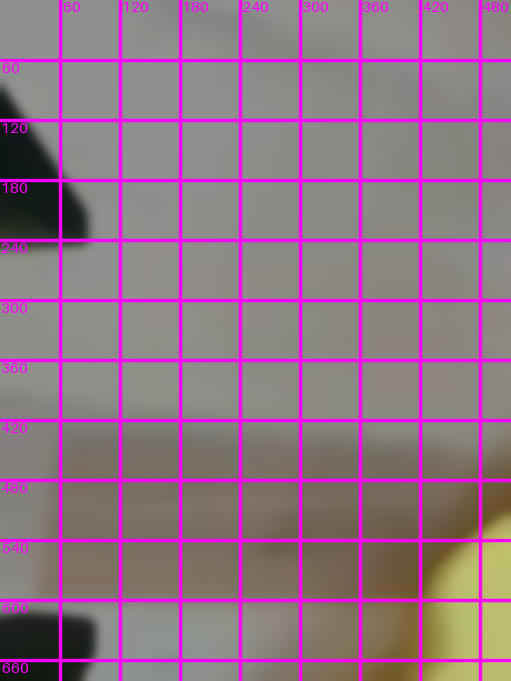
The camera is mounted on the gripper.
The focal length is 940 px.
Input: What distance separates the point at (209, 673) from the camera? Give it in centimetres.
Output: ~22.0 cm
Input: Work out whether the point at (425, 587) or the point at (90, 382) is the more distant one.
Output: the point at (425, 587)
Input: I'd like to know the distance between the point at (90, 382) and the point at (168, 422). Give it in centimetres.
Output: ~2.1 cm
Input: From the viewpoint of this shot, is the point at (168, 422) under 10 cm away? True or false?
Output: false
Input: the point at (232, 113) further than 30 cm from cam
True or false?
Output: false
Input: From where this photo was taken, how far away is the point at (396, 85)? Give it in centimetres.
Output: ~23.4 cm
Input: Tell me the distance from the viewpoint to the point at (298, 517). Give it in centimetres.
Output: ~22.9 cm
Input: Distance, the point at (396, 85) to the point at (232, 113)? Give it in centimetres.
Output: ~4.8 cm
